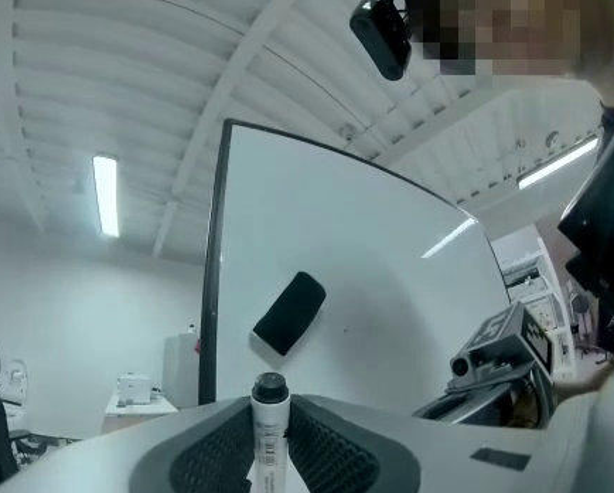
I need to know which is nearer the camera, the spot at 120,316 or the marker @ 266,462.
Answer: the marker @ 266,462
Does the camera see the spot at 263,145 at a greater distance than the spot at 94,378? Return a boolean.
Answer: false
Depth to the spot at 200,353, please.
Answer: approx. 20.8 centimetres
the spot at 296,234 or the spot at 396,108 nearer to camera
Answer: the spot at 296,234
